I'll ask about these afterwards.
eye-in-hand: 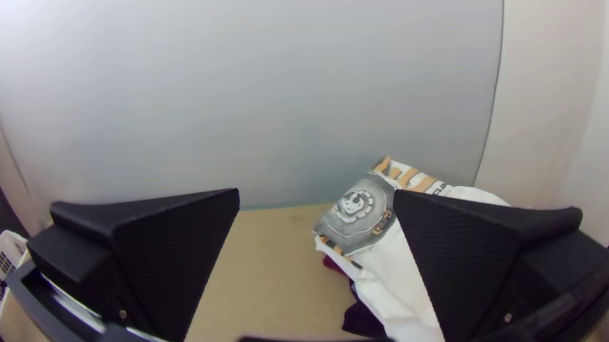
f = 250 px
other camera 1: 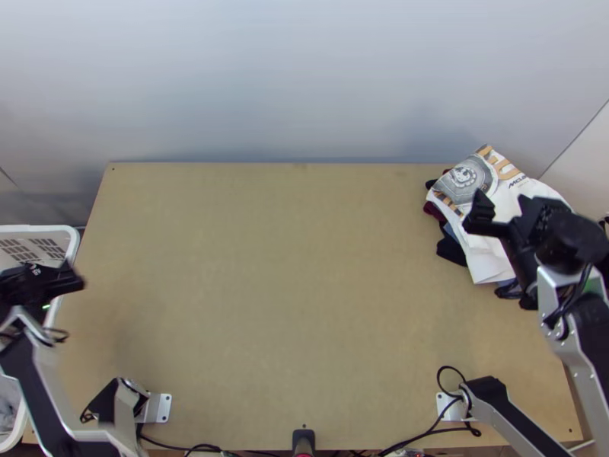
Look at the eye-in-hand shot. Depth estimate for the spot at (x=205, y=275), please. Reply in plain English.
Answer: I'd say 8.1 cm.
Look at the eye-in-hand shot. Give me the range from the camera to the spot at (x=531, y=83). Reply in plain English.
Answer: Somewhere near 51.5 cm.
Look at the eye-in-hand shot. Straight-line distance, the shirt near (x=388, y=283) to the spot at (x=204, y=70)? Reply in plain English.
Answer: About 49.7 cm.
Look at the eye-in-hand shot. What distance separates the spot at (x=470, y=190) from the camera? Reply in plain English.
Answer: Depth: 31.3 cm.
